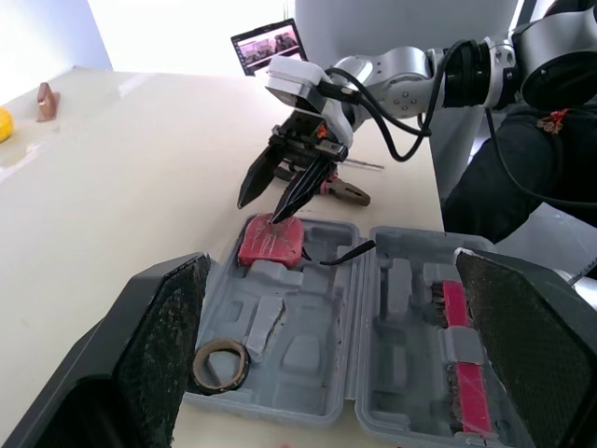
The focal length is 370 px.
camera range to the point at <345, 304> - 300 mm
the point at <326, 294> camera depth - 316 mm
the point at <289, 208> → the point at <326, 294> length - 80 mm
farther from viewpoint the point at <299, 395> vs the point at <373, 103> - The point at <373, 103>
